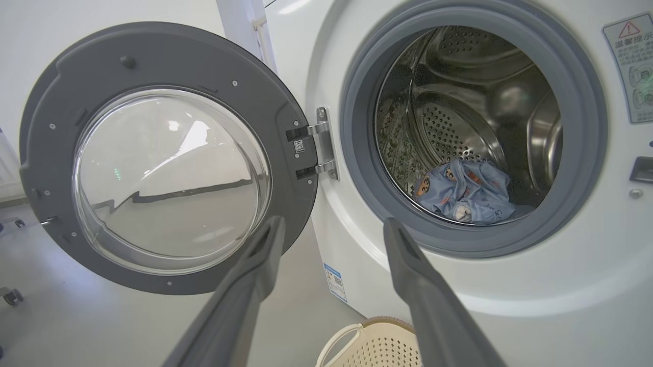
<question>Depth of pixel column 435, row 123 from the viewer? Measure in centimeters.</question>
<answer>Depth: 60.9 centimeters.</answer>
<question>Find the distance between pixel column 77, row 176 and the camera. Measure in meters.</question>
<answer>About 0.331 meters.</answer>
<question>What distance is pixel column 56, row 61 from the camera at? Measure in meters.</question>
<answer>About 0.303 meters from the camera.</answer>
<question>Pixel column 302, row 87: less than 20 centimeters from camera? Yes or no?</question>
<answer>No.</answer>
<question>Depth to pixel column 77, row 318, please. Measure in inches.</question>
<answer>That's 30.3 inches.</answer>
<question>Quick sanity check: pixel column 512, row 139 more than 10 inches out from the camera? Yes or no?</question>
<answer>Yes.</answer>
